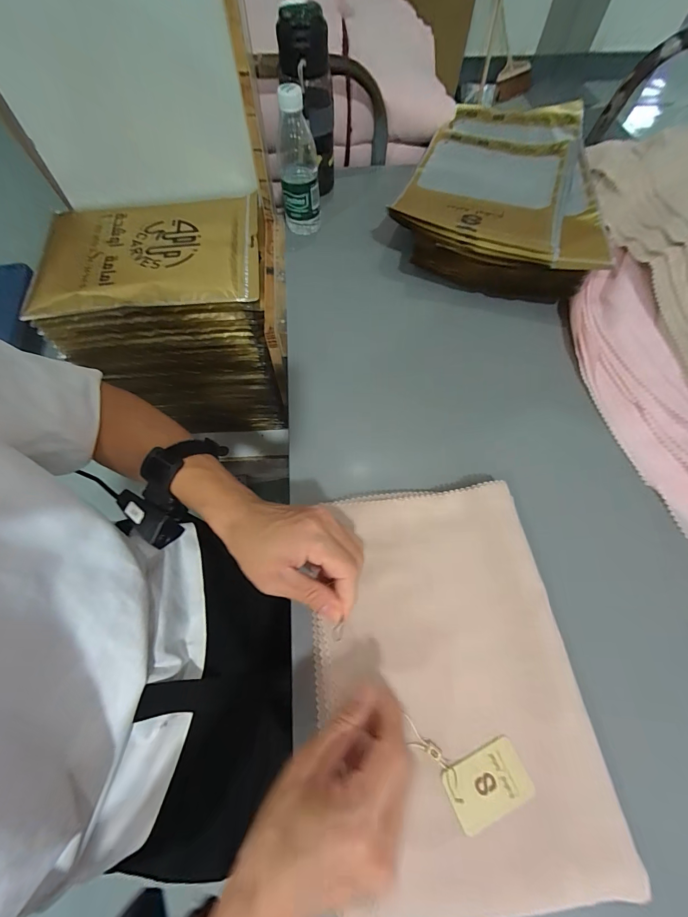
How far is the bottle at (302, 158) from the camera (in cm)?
54.3
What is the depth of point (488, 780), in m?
0.27
